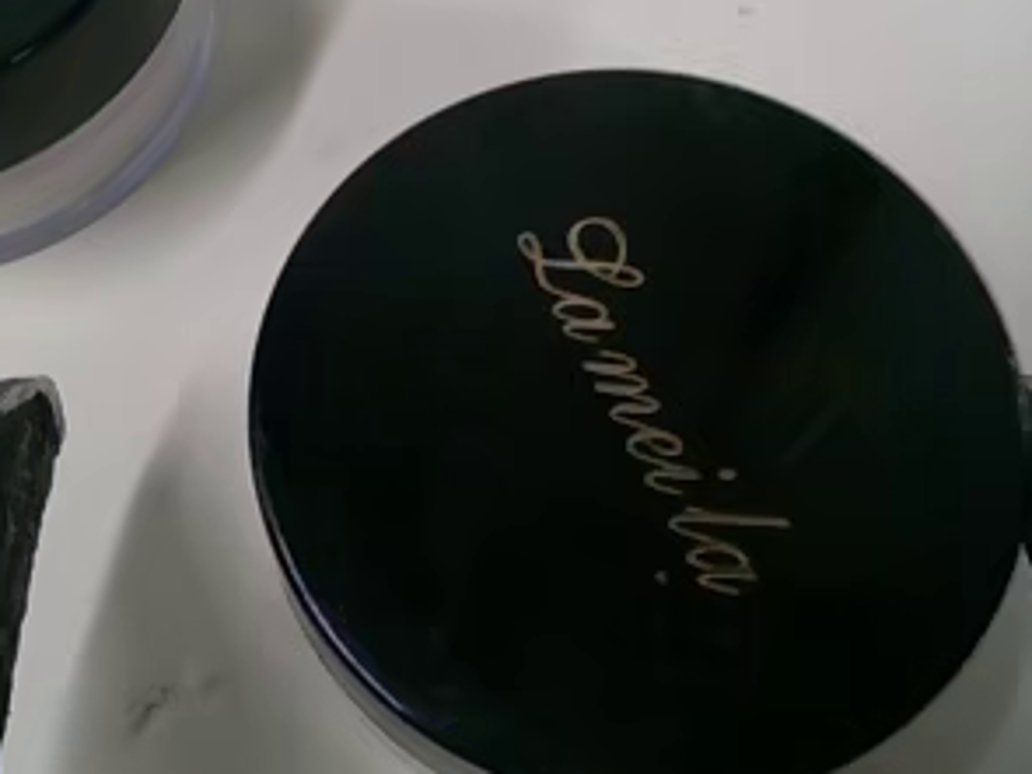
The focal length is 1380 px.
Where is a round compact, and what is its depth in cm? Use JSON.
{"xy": [638, 408], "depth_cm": 8.8}
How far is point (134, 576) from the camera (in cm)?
11.0
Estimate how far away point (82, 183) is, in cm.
11.9
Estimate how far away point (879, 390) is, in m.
0.09
